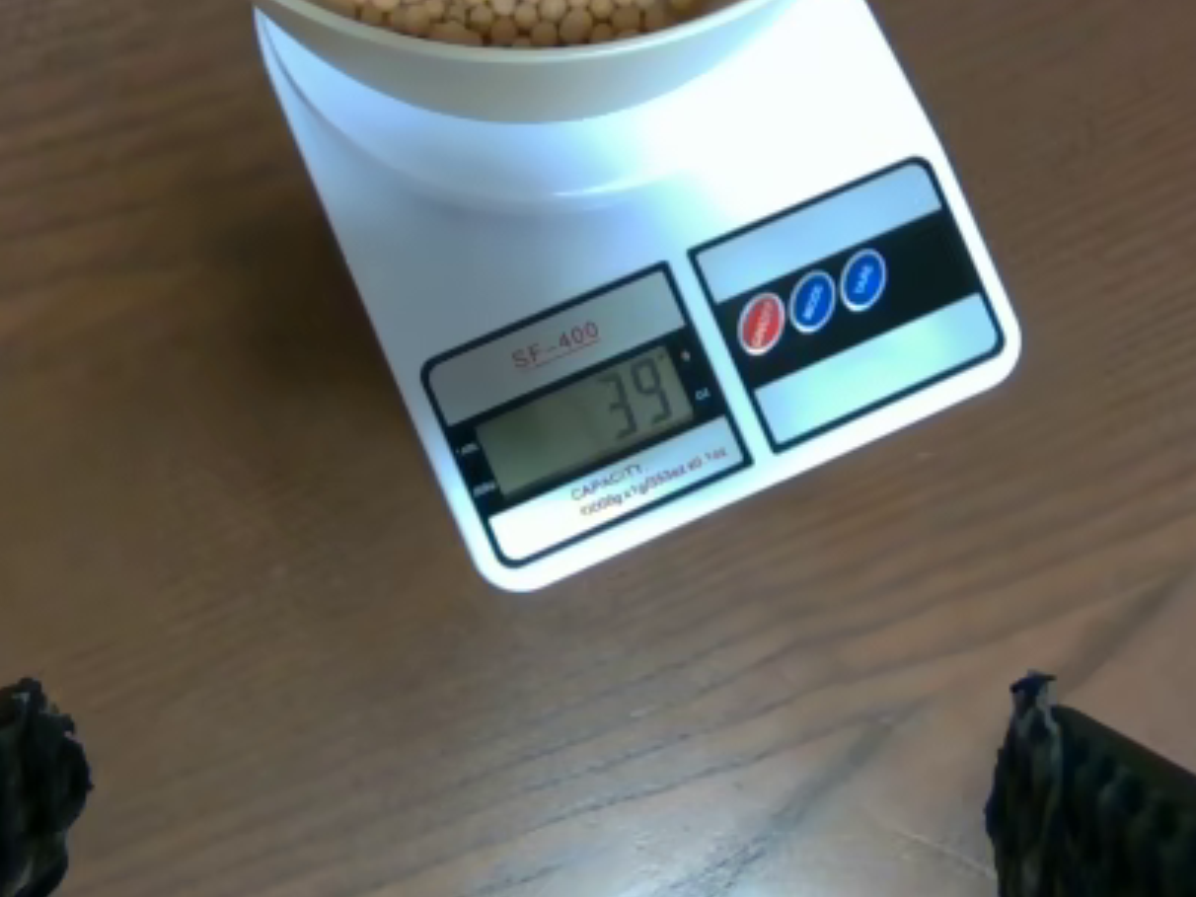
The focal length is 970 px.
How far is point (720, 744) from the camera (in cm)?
24.7
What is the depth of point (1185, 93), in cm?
27.6
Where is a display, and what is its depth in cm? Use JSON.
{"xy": [593, 418], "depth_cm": 24.0}
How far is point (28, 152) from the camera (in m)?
0.27
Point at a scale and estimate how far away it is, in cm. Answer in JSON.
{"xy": [392, 167], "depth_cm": 23.6}
